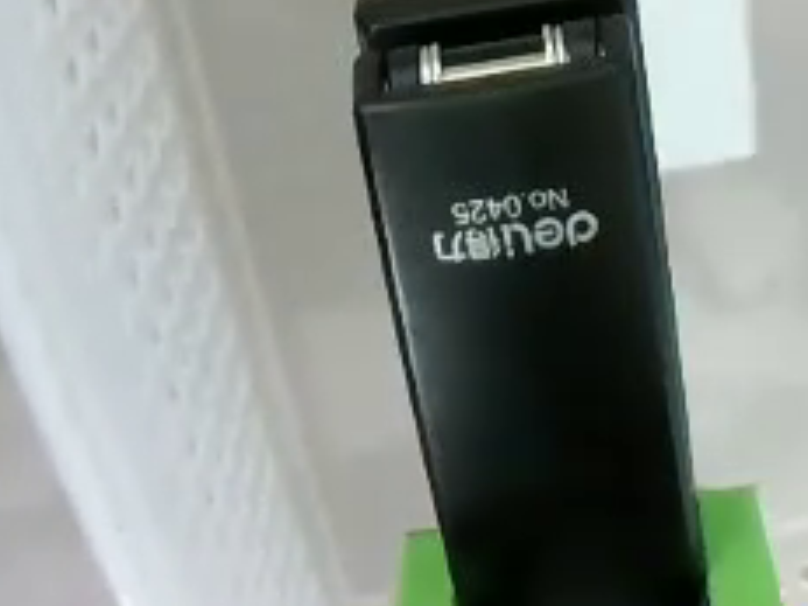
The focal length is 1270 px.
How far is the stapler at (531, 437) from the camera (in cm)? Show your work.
True span: about 2.7 cm
Opposite edges: (421, 451), (684, 418)
Apparent span = sqrt((684 - 421)^2 + (451 - 418)^2) = 265 px
Depth = focal length * true span / apparent span = 1270 * 2.7 / 265 = 12.9 cm
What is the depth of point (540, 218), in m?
0.118
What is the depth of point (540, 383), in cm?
12.3
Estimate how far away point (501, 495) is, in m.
0.127
